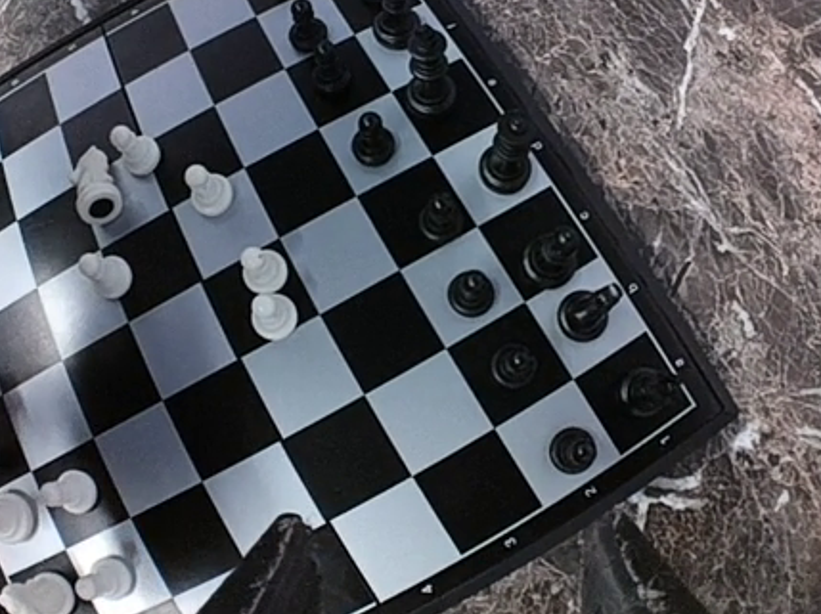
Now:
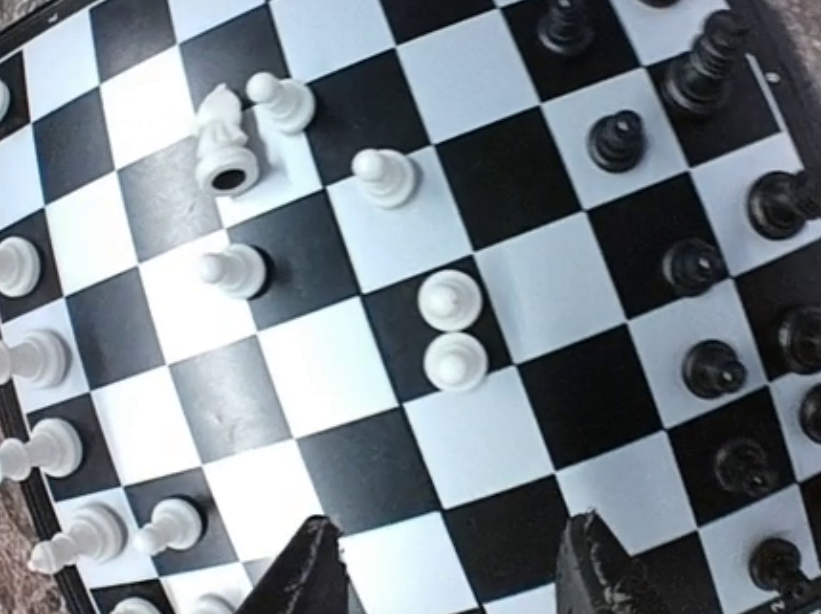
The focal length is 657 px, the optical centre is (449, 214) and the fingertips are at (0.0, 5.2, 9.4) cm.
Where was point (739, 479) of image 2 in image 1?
[516, 376]
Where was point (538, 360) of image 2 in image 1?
[337, 308]
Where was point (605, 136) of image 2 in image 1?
[361, 138]
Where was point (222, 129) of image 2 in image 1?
[95, 171]
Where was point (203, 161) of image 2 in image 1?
[81, 195]
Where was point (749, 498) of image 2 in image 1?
[534, 395]
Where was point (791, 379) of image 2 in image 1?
[544, 295]
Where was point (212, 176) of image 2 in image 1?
[88, 204]
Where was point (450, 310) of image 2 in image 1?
[265, 277]
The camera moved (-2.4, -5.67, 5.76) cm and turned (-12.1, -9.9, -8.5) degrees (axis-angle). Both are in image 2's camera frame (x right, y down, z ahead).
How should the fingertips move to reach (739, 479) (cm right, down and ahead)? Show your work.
Same point in image 1: (516, 376)
Lens distortion: too large to triangulate
Depth ≈ 15.2 cm
Right of the camera ≈ 7.6 cm
Down from the camera ≈ 7.0 cm
From the fingertips = (right, down, depth) - fingertips = (7.6, 7.0, 15.2) - (0.0, 5.2, 9.4) = (7.6, 1.8, 5.8) cm
Would closing now pinch that exact spot? no
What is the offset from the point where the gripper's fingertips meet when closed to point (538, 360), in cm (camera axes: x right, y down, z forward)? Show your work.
Same point in image 1: (337, 308)
Lens distortion: small
With the camera's turn undone = (337, 308) rotated by (12.1, 9.9, 8.5) degrees = (450, 159)
Shift in y = 159 - 360 = -201 px
Pixels from centre = 159 - 214 = -55 px
Depth = (focal length × move down - pixels from centre × move ahead) / shift = (657 × (-5.67) - (-55) × 5.76) / (-201) = (-3725.19 - (-316.8)) / (-201) = -3408.39 / (-201) = 17.0 cm
Right of the camera ≈ 2.4 cm
Down from the camera ≈ 3.9 cm
From the fingertips = (right, down, depth) - fingertips = (2.4, 3.9, 17.0) - (0.0, 5.2, 9.4) = (2.4, -1.3, 7.6) cm
Would closing now pinch that exact spot? no
